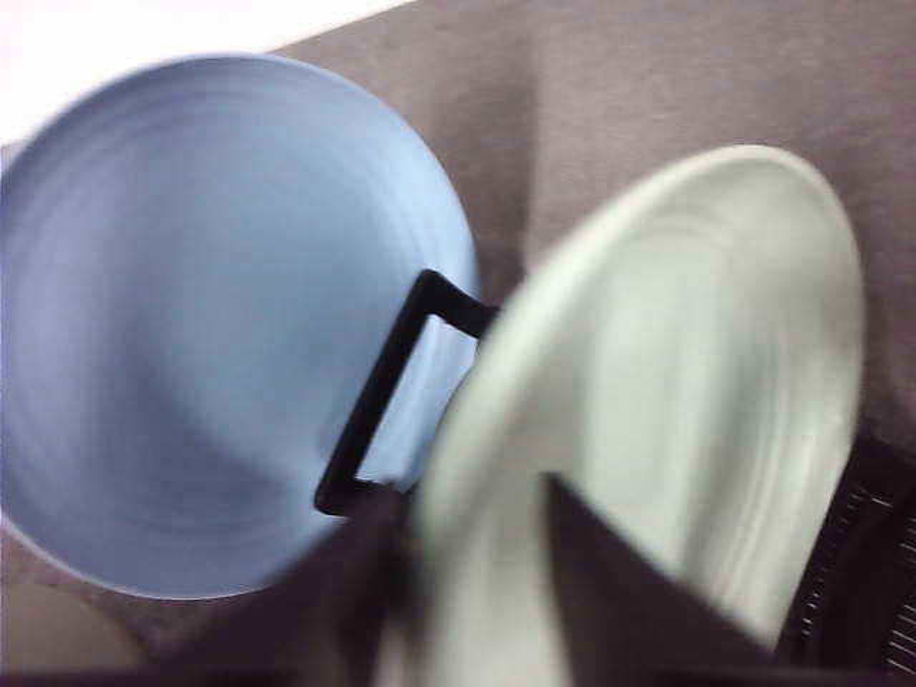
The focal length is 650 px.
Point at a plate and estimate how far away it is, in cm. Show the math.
Pixel: (223, 222)
Opposite edges: (237, 55), (240, 591)
Apparent size = √((240 - 237)² + (591 - 55)²) = 536 px
Real size ≈ 19.8 cm
Depth = focal length · real size / apparent size = 650 · 19.8 / 536 = 24.0 cm
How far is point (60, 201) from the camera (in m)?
0.200
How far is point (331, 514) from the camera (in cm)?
26.1
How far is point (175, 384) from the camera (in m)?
0.244
